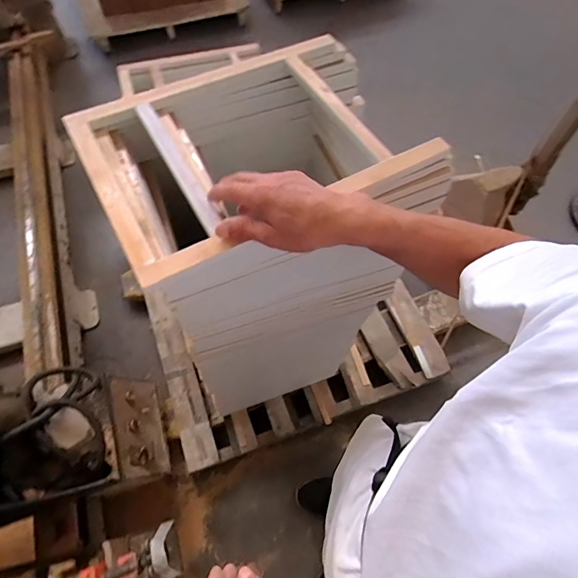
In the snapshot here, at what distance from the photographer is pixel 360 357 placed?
4.774 feet

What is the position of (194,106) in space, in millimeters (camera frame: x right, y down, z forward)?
(-149, -288, 617)

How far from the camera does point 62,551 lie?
0.996 metres

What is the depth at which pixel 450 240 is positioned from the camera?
40.1cm

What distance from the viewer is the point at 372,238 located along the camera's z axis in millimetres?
378

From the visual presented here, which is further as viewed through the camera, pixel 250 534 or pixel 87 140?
pixel 250 534

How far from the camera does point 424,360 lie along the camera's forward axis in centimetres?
147.9

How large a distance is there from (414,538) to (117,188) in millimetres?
449

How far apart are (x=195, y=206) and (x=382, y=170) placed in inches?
8.73

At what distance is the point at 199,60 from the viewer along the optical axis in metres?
1.163

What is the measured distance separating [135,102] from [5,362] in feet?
4.573

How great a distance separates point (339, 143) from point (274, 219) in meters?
0.259

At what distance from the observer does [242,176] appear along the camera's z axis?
1.343 feet

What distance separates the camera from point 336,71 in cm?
64.0

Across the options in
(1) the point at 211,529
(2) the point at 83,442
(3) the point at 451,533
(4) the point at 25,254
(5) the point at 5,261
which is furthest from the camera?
(5) the point at 5,261

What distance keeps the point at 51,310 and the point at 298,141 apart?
1.141 meters

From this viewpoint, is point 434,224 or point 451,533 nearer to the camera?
point 451,533

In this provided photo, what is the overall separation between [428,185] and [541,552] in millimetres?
415

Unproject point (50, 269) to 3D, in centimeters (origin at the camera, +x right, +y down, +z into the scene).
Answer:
(-88.5, -7.1, 145.2)

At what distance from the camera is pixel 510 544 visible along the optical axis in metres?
0.207

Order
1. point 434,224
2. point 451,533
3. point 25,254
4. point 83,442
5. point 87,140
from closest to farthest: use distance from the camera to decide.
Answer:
1. point 451,533
2. point 434,224
3. point 87,140
4. point 83,442
5. point 25,254

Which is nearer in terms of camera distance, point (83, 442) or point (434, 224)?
point (434, 224)

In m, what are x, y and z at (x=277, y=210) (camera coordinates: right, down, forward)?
(-0.011, -0.075, 0.374)
